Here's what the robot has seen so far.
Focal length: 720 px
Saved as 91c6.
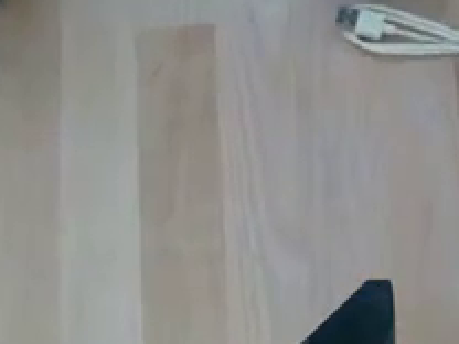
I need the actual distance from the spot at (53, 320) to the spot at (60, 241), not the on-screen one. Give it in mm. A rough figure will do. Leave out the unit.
44

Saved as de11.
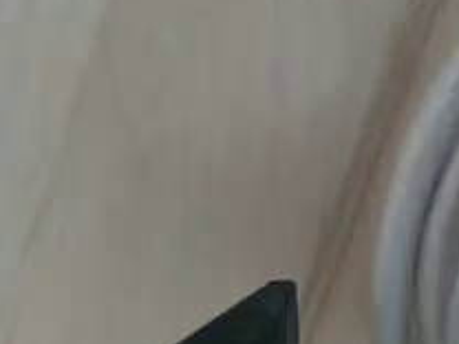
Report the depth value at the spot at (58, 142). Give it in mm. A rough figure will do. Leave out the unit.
132

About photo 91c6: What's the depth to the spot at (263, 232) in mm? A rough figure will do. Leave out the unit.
406

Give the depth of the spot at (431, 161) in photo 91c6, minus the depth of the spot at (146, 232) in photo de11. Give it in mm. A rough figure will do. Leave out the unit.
263

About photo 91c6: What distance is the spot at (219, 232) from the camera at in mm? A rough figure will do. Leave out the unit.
412

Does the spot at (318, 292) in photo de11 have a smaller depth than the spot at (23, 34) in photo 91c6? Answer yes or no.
Yes.

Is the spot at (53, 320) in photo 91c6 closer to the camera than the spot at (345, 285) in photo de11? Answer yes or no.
No.

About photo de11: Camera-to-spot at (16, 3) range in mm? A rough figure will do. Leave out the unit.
129

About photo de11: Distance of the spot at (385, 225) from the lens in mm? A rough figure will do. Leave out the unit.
115

